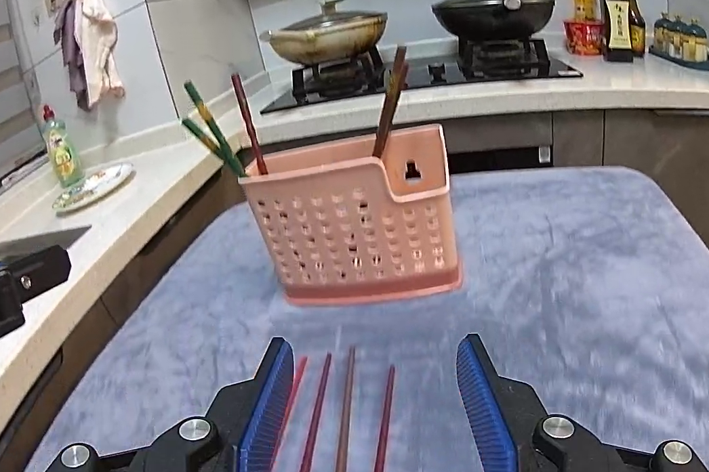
[request] If the blue-grey cloth at (574, 305) must leave the photo by the nearest side, which way does it travel, left or right?
1) right 2) left
[reply] 1
[request] Is more or less of the blue-grey cloth at (574, 305) found on the photo's right half than on its left half?
1) less 2) more
[reply] 2
